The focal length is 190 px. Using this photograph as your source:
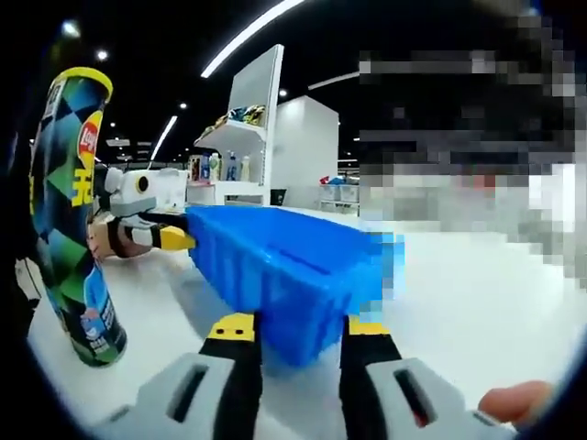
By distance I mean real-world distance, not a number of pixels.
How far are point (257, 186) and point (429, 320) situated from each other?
1192 millimetres

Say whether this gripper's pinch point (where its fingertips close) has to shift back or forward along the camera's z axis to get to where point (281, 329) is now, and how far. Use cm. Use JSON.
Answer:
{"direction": "back", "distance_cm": 3.5}

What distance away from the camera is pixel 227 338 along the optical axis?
69mm

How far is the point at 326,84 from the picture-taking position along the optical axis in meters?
2.64

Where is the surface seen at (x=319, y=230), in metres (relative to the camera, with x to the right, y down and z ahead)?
(0.022, 0.013, 0.258)

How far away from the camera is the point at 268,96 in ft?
3.81

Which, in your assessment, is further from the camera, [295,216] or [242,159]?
[242,159]

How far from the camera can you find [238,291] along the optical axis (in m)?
0.12

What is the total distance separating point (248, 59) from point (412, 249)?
322.4 centimetres

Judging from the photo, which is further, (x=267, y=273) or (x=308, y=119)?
(x=308, y=119)

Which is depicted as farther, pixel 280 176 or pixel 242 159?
pixel 280 176

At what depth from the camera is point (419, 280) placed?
25.3cm

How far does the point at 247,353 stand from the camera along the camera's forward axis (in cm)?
6.2

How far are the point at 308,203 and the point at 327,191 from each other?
0.35m

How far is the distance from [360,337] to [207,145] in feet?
5.62

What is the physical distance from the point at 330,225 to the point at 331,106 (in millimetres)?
4081

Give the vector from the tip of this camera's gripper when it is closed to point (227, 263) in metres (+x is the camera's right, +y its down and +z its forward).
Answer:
(-0.068, -0.024, 0.006)

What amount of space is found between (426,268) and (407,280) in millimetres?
81

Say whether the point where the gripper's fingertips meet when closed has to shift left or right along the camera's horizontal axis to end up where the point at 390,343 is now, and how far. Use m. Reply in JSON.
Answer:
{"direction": "right", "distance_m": 0.027}

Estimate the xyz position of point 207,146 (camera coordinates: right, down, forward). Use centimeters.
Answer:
(-82.4, -64.8, 143.7)

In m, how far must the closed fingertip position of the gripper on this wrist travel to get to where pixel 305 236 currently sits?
0.15

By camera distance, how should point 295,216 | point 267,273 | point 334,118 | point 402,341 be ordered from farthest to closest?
point 334,118, point 295,216, point 402,341, point 267,273

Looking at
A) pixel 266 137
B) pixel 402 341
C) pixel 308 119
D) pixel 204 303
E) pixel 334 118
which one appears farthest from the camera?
pixel 334 118

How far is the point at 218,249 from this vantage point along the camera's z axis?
0.14 m

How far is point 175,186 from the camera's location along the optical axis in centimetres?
94.9

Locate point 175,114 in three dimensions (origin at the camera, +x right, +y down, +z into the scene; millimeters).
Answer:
(-3091, -2598, 3399)

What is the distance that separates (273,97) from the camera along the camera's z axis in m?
1.17
